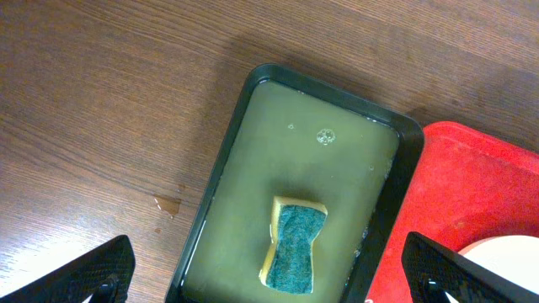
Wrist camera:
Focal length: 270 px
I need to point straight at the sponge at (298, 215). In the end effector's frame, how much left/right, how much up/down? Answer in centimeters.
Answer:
right 2.9 / down 10.7
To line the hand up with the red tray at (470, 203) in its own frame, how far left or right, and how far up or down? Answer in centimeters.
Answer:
right 23.5 / down 12.2
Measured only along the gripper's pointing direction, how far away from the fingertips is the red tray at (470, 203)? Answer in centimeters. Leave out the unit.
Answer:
18.9
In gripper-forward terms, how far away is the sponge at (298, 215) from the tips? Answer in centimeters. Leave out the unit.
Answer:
15.0
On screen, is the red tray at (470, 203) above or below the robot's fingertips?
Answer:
above
